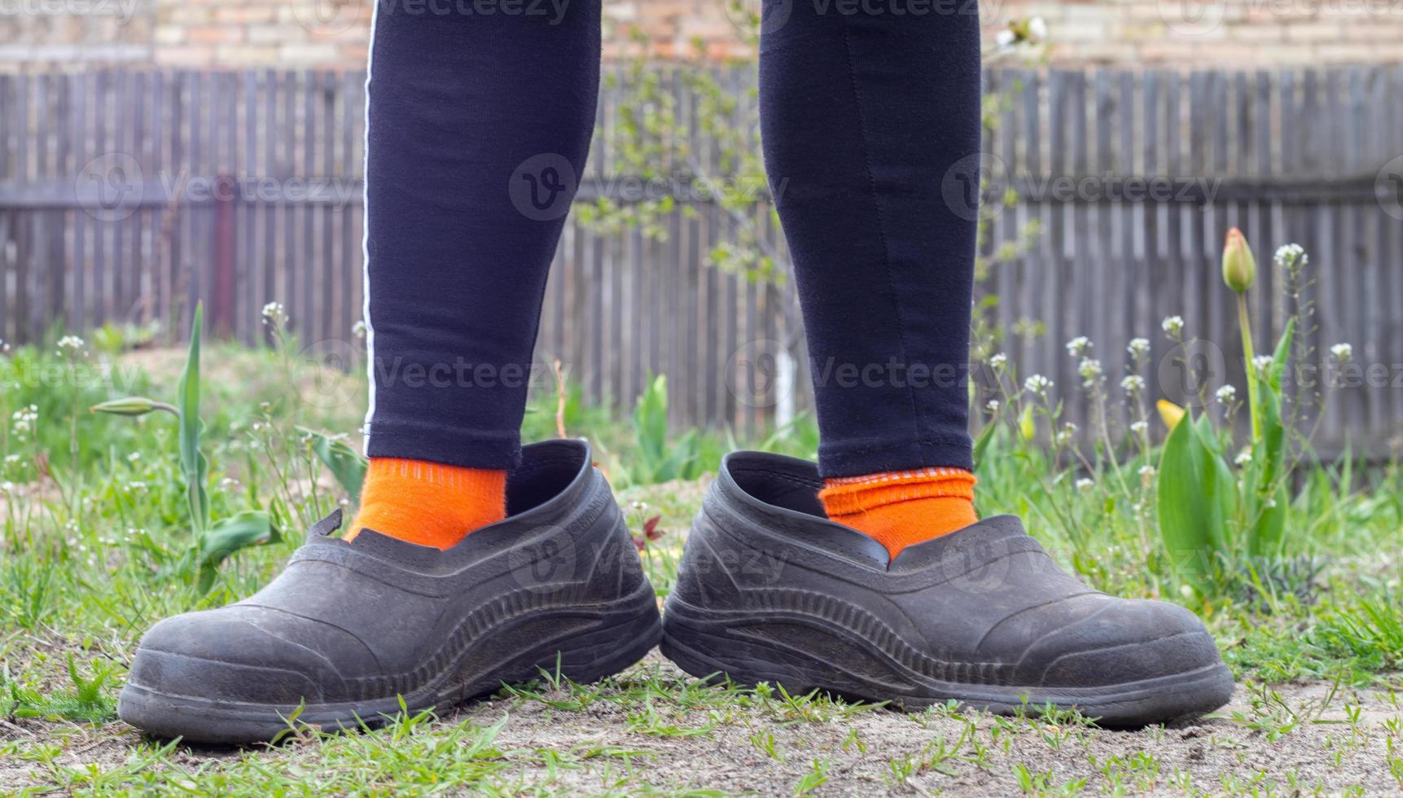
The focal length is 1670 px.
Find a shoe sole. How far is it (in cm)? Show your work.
Pixel: (900, 681)
Endpoints: (664, 640), (1224, 703)
Apparent size = sqrt((1224 - 664)**2 + (703 - 640)**2) = 564 px
Actual size ~ 27.7 cm
Depth = focal length * actual size / apparent size = 1670 * 27.7 / 564 = 82.0 cm
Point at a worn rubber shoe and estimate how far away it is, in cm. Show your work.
Pixel: (919, 611)
Endpoints: (683, 561), (1230, 679)
Apparent size = sqrt((1230 - 683)**2 + (679 - 561)**2) = 560 px
Actual size ~ 27.3 cm
Depth = focal length * actual size / apparent size = 1670 * 27.3 / 560 = 81.4 cm
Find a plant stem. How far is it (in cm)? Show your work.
Pixel: (1249, 365)
Endpoints: (1240, 293), (1256, 440)
Apparent size = sqrt((1256 - 1240)**2 + (440 - 293)**2) = 148 px
Actual size ~ 10.1 cm
Depth = focal length * actual size / apparent size = 1670 * 10.1 / 148 = 114.0 cm
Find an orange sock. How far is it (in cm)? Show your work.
Pixel: (428, 501)
Endpoints: (361, 502), (506, 500)
Apparent size = sqrt((506 - 361)**2 + (502 - 500)**2) = 145 px
Actual size ~ 7.0 cm
Depth = focal length * actual size / apparent size = 1670 * 7.0 / 145 = 80.6 cm
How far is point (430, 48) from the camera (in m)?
0.82
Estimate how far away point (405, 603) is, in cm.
78.8
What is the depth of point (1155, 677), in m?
0.78
